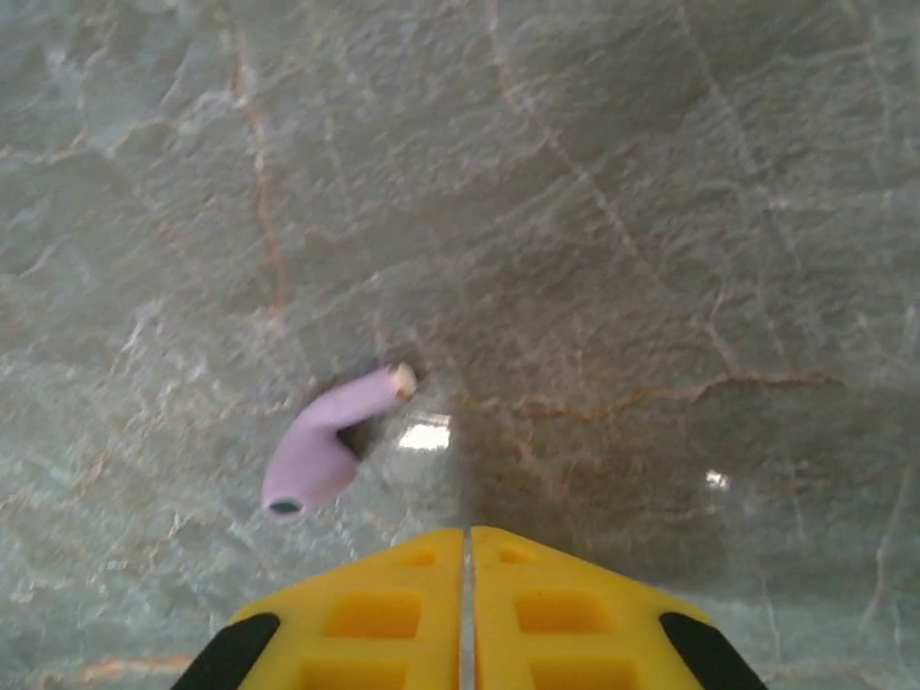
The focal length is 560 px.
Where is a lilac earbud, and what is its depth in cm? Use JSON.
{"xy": [311, 467], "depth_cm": 8.9}
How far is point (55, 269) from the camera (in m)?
0.106
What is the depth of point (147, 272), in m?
0.100
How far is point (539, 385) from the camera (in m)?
0.084
